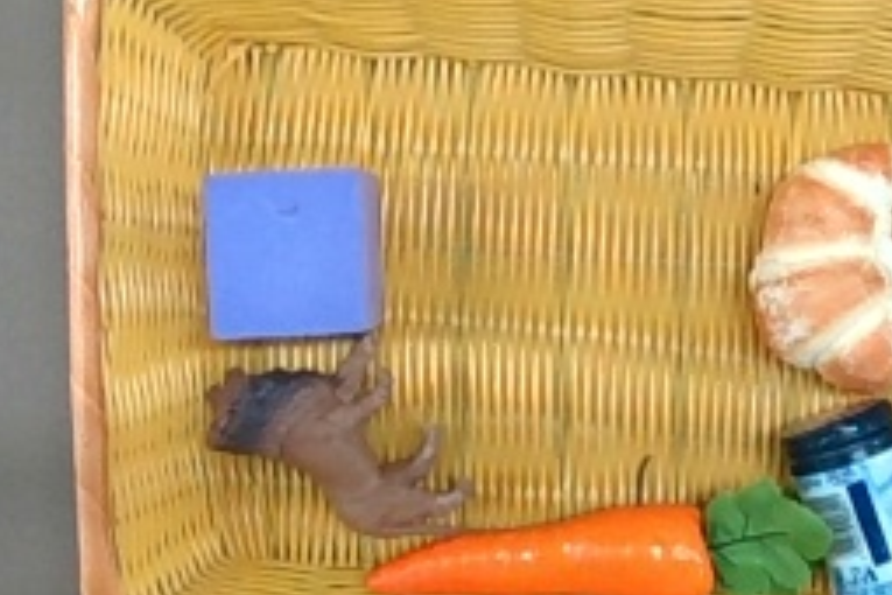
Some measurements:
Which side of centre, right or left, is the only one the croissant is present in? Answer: right
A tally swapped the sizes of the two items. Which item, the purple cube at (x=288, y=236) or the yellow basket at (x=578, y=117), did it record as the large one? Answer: the purple cube
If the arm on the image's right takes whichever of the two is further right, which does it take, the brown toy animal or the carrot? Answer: the carrot
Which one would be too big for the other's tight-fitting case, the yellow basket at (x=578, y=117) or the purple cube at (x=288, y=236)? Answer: the yellow basket
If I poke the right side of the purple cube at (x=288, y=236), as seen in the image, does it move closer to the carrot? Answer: no
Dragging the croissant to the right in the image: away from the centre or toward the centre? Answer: away from the centre
